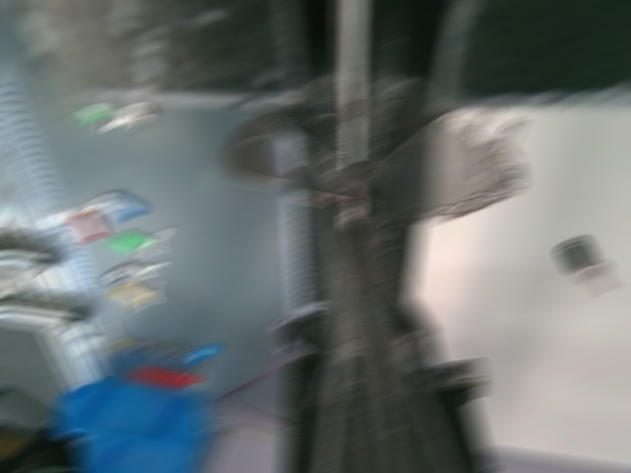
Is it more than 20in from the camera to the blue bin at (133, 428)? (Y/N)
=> Y
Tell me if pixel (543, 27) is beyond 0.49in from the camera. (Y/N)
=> Y
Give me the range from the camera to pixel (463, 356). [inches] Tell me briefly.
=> Maybe 24.4in.
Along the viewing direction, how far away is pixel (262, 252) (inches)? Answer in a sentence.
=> I'd say 23.0in.
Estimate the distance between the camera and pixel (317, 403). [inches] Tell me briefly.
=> 6.2in from the camera.
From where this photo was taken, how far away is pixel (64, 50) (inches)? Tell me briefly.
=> About 1.3in from the camera.
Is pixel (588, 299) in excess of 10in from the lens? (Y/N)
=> Y
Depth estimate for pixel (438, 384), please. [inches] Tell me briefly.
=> Looks like 6.1in.
